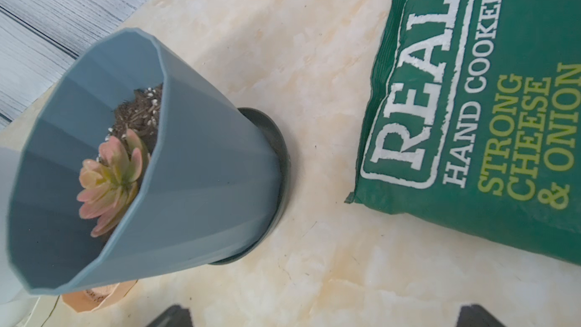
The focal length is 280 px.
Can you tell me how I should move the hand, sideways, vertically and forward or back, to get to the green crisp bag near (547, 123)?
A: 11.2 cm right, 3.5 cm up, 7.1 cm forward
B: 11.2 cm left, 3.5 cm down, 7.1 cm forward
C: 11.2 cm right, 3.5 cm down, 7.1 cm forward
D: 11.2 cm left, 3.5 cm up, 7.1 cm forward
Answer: A
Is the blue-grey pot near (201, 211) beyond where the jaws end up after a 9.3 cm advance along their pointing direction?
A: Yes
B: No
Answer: B
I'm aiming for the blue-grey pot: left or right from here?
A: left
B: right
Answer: A
